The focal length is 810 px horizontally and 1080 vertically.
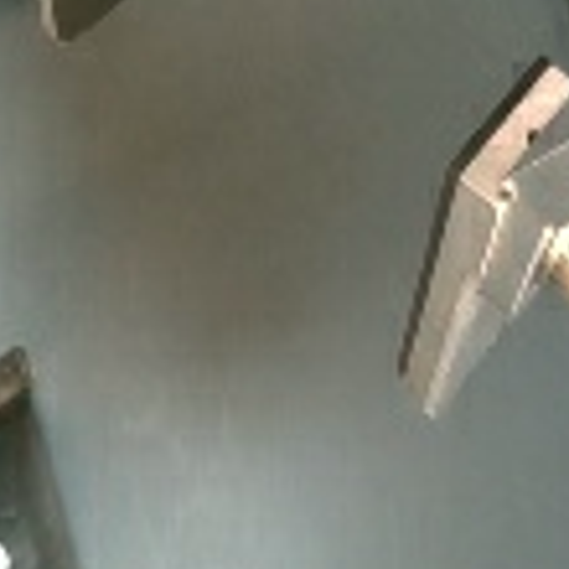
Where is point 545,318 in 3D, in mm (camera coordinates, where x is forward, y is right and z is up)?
(276, 86, -9)

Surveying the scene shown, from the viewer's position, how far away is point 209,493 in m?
0.23

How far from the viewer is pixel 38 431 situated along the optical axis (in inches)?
8.58

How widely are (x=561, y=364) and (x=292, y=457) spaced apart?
9.6 cm

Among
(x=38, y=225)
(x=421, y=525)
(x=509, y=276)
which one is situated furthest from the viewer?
(x=421, y=525)

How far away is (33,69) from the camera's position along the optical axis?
236 mm

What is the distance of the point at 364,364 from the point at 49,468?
0.10 metres

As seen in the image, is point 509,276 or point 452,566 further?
point 452,566

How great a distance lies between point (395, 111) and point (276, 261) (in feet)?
0.19

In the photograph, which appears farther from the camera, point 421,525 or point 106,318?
point 421,525

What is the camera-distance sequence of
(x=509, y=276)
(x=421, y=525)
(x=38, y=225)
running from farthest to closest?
(x=421, y=525) → (x=38, y=225) → (x=509, y=276)

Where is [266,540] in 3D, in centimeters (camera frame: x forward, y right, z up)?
(23.9, -0.6, -5.7)

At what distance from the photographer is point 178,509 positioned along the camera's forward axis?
0.761ft

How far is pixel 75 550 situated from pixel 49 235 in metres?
0.07

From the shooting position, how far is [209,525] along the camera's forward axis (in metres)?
0.23

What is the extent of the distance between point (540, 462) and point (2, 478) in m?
0.17

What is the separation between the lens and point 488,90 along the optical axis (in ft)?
0.92

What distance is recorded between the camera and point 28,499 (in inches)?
8.40

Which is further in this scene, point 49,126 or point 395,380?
point 395,380

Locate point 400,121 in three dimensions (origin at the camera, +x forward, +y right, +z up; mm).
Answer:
(270, 38, 40)

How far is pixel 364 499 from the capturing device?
0.25 m

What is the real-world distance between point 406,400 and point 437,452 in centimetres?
1.6

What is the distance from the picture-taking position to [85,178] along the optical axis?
237 mm
